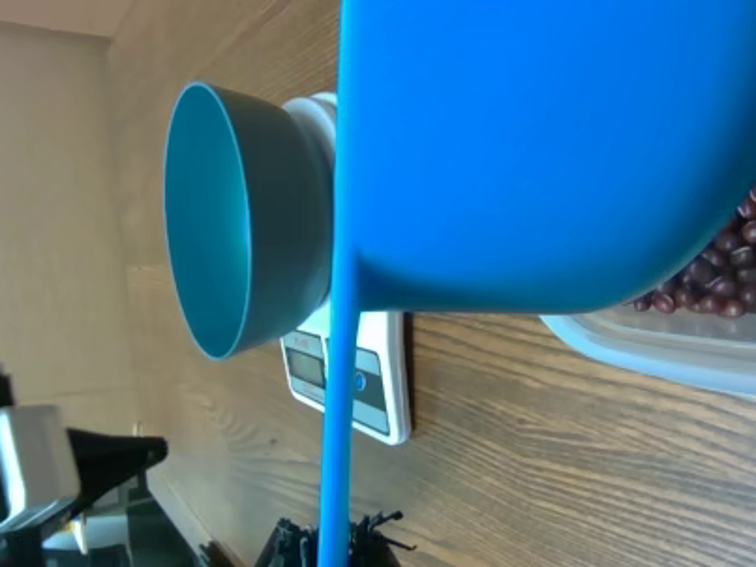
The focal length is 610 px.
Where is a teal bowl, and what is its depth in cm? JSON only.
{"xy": [220, 222], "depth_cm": 45.1}
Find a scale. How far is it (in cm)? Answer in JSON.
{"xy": [381, 383], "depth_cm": 37.4}
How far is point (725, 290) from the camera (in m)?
0.164
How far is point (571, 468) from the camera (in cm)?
27.8
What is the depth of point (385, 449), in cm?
41.5
